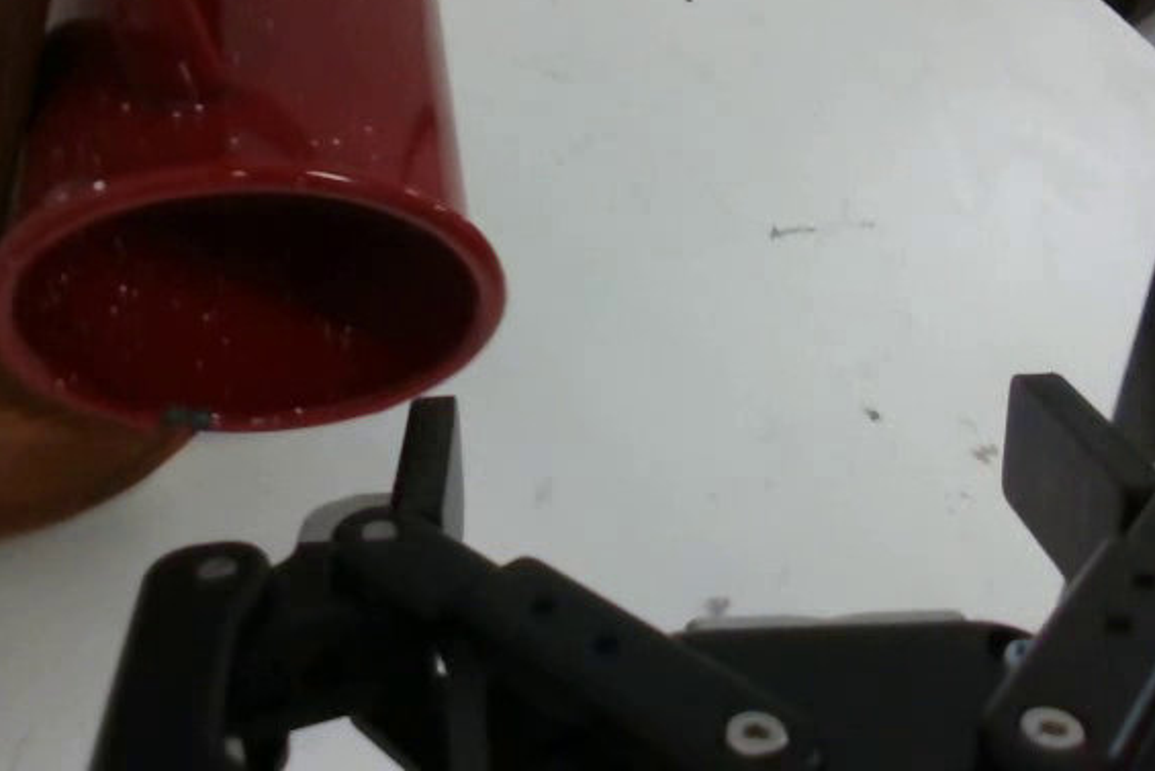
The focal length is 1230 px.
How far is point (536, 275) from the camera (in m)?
0.384
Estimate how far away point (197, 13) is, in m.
0.202
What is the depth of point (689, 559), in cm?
35.9
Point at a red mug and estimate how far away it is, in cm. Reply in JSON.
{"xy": [240, 248], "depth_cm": 28.5}
